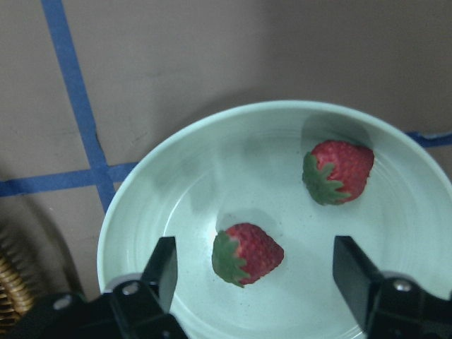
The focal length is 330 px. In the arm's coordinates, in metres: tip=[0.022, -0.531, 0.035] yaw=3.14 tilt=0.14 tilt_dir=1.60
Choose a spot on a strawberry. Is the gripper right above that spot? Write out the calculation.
Strawberry: pixel (245, 254)
Going straight down, the gripper lands at: (253, 231)
Error right in the picture ≈ -0.004 m
Error up in the picture ≈ -0.008 m
Picture right, in the arm's axes = (cos(yaw), sin(yaw)) = (cos(3.14), sin(3.14)) = (-1.000, 0.002)
Picture up, in the arm's axes = (-sin(yaw), cos(yaw)) = (-0.002, -1.000)
Move = error right × picture right + error up × picture up = -0.004 × (-1.000, 0.002) + (-0.008) × (-0.002, -1.000) = (0.004, 0.008) m
Target = tip + move = (0.022, -0.531) + (0.004, 0.008) = (0.026, -0.523) m
Length of the move = √(0.004² + 0.008²) = 0.009 m
Lined up (within 0.02 m)? 0.009 < 0.02, so yes
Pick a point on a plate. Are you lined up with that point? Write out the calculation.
Plate: pixel (228, 169)
Going straight down, the gripper lands at: (253, 231)
Error right in the picture ≈ -0.012 m
Error up in the picture ≈ 0.030 m
Picture right, in the arm's axes = (cos(yaw), sin(yaw)) = (cos(3.14), sin(3.14)) = (-1.000, 0.002)
Picture up, in the arm's axes = (-sin(yaw), cos(yaw)) = (-0.002, -1.000)
Move = error right × picture right + error up × picture up = -0.012 × (-1.000, 0.002) + 0.030 × (-0.002, -1.000) = (0.012, -0.030) m
Target = tip + move = (0.022, -0.531) + (0.012, -0.030) = (0.034, -0.561) m
Length of the move = √(0.012² + (-0.030)²) = 0.032 m
Lined up (within 0.02 m)? 0.032 ≥ 0.02, so no
